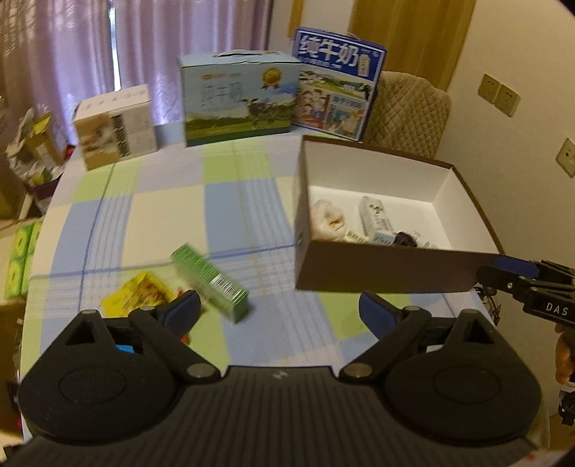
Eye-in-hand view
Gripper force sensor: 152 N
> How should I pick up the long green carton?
Grip it gently across its narrow sides near the middle so it doesn't get crushed.
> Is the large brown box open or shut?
The large brown box is open at the top.
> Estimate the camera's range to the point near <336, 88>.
That's 608 mm.
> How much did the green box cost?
Can't tell from the photo.
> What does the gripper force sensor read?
The gripper force sensor reads 152 N.
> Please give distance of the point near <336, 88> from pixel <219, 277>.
It comes to 551 mm.
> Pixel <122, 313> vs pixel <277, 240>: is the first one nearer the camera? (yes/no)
yes
